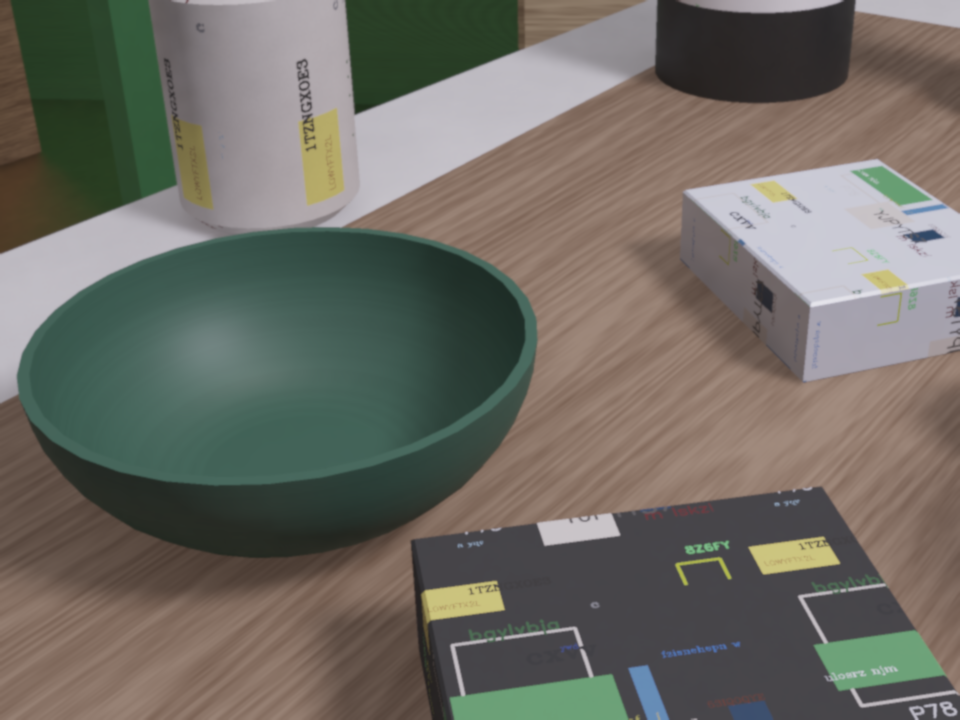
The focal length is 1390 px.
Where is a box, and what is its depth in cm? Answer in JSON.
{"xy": [831, 265], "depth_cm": 40.9}
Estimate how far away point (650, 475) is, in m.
0.366
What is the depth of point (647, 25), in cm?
70.6
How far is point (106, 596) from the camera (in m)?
0.331
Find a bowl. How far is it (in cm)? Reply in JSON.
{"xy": [281, 386], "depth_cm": 39.9}
